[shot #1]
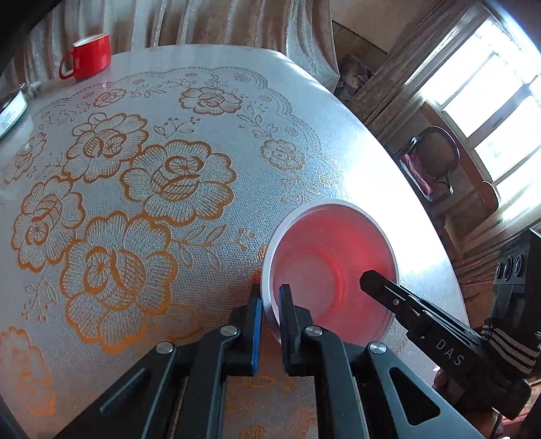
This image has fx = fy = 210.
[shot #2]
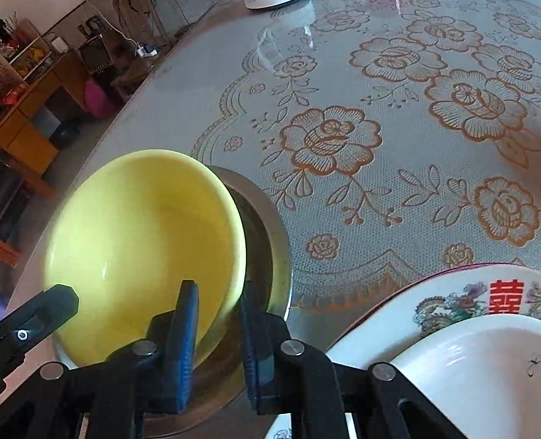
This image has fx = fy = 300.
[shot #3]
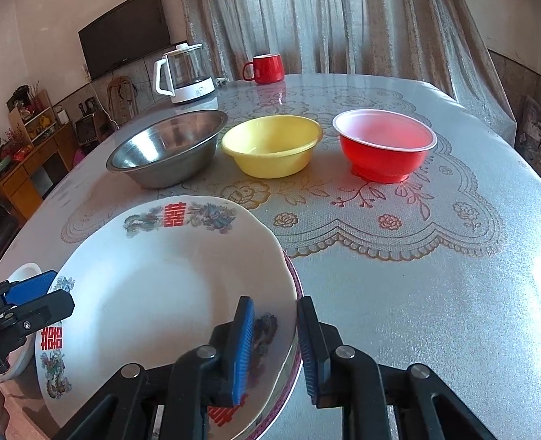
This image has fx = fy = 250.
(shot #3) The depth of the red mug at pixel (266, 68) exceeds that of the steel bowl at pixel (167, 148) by twenty-eight centimetres.
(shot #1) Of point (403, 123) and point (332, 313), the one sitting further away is point (403, 123).
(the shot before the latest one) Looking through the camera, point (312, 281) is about nineteen centimetres away.
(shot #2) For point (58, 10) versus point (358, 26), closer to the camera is point (358, 26).
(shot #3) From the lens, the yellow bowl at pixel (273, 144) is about thirty-two centimetres away.
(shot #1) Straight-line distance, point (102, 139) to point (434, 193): two hundred four centimetres.
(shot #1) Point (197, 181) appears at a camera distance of nineteen centimetres.
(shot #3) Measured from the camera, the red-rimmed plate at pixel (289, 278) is thirteen centimetres away.
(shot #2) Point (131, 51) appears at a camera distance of one hundred ninety-three centimetres.
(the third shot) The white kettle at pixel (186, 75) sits sixty centimetres from the camera.
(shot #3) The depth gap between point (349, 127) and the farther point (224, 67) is one hundred thirty-nine centimetres.
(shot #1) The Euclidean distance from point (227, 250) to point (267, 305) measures eight centimetres.
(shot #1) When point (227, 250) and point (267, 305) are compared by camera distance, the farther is point (227, 250).
